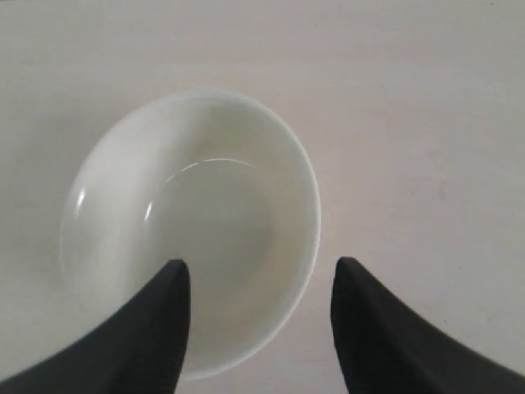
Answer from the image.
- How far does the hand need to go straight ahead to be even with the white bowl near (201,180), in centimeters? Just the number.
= 12.0
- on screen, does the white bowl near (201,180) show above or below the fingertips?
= above
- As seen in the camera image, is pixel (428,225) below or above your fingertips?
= above
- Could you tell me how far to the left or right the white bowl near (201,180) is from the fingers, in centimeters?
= 3.3 to the left
